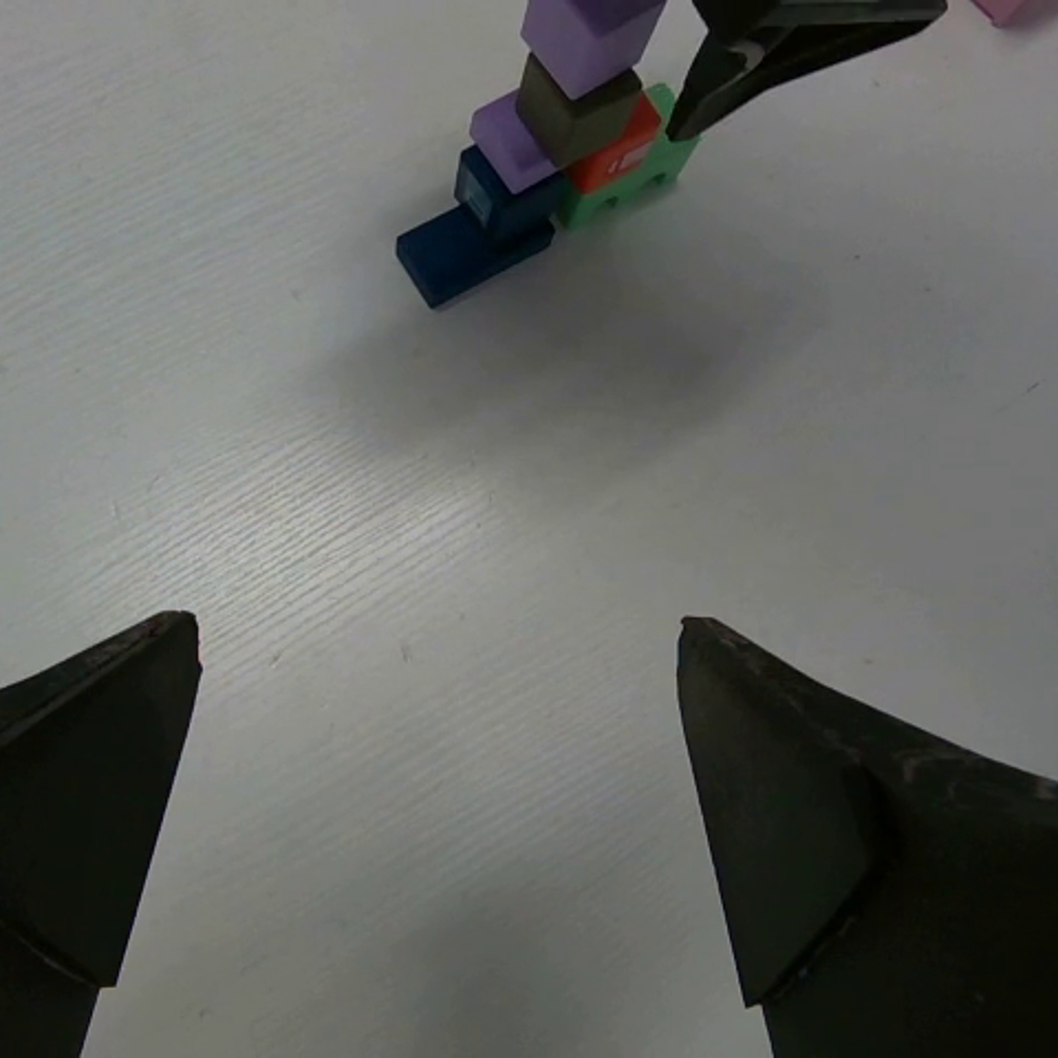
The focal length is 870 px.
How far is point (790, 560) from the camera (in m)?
0.355
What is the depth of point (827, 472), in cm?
36.4
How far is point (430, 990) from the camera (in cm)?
31.0
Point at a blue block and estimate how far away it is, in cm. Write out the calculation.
Position in the image: (448, 254)
Edges: (457, 208), (493, 274)
Size in the image = √((493 − 457)² + (274 − 208)²) = 75 px
Real size ≈ 3.0 cm
Depth = focal length × real size ÷ size in the image = 870 × 3.0 ÷ 75 = 34.8 cm
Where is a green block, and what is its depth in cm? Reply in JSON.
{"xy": [660, 159], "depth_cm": 35.3}
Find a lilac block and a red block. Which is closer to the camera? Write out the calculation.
Lilac block: pixel (585, 42), depth ≈ 25.8 cm
Red block: pixel (591, 175), depth ≈ 32.9 cm
Depths: 25.8 < 32.9
Closer: lilac block
